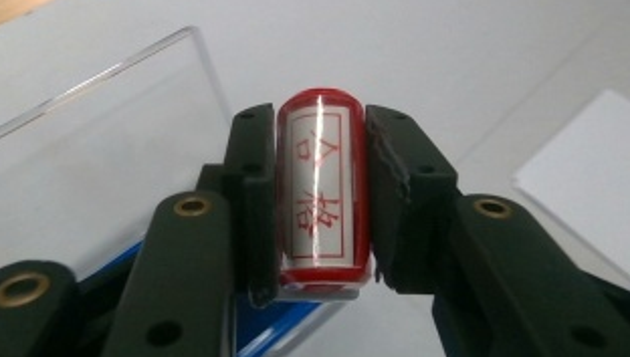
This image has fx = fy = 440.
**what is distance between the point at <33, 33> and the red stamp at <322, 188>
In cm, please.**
approximately 30.9 centimeters

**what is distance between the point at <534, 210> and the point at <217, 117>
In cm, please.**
approximately 19.8 centimeters

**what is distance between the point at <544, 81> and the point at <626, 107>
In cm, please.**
approximately 5.2 centimeters

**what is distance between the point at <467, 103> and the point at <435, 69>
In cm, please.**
approximately 3.4 centimeters

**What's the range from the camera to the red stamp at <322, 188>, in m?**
approximately 0.102 meters

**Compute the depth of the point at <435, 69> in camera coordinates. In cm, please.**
approximately 30.7 centimeters

